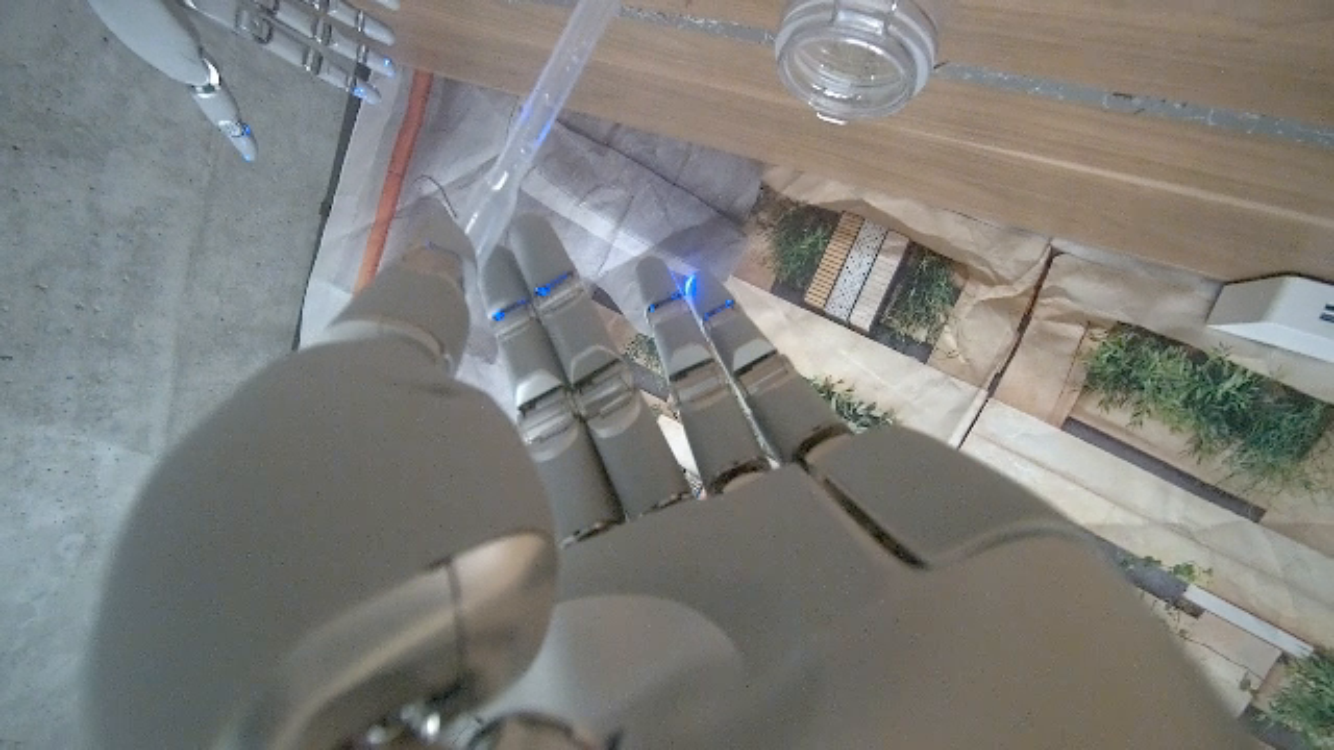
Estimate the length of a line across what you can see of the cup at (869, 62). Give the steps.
Real span ≈ 7.3 cm
Opposite edges: (776, 62), (934, 62)
Span in the image = 934 - 776 = 158 px
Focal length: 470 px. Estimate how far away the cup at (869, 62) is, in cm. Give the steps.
Depth = focal length × real span / span in the image = 470 × 7.3 / 158 = 21.7 cm
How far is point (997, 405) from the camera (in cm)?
53.9
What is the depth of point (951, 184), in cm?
50.3
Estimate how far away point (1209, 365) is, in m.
0.49
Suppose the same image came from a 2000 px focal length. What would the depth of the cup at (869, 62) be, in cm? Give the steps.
Depth = focal length × real span / span in the image = 2000 × 7.3 / 158 = 92.4 cm
